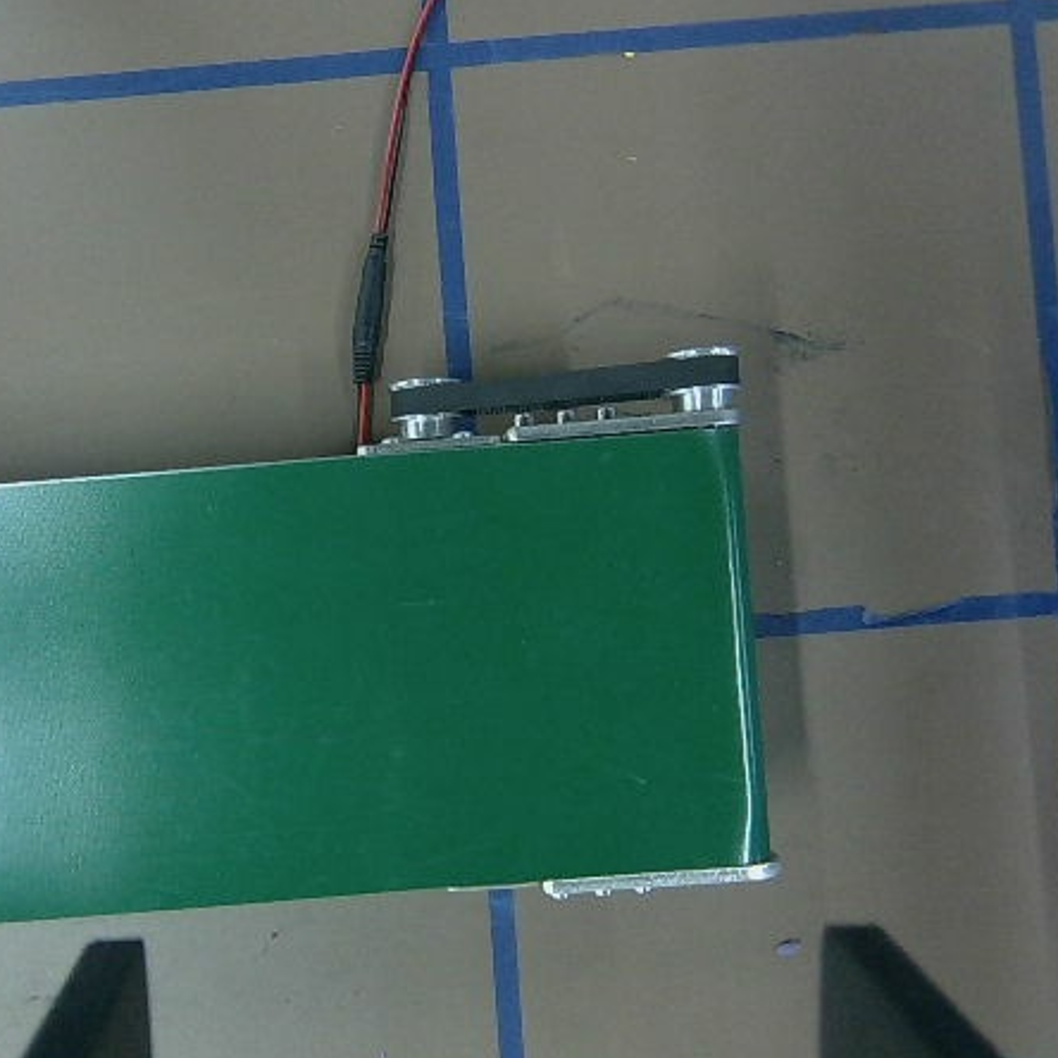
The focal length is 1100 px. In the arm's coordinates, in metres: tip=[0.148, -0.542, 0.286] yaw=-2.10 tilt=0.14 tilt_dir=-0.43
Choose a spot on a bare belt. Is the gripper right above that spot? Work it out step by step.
Bare belt: pixel (201, 694)
Going straight down, the gripper lands at: (442, 749)
Gap right in the picture ~ -0.083 m
Gap up in the picture ~ 0.020 m
Picture right, in the arm's axes = (cos(yaw), sin(yaw)) = (cos(-2.10), sin(-2.10)) = (-0.505, -0.863)
Picture up, in the arm's axes = (-sin(yaw), cos(yaw)) = (0.863, -0.505)
Move = gap right * picture right + gap up * picture up = -0.083 * (-0.505, -0.863) + 0.020 * (0.863, -0.505) = (0.059, 0.062) m
New position = tip + move = (0.148, -0.542) + (0.059, 0.062) = (0.207, -0.480) m
Length of the move = sqrt(0.059**2 + 0.062**2) = 0.086 m
Lined up (within 0.02 m)? 0.086 >= 0.02, so no
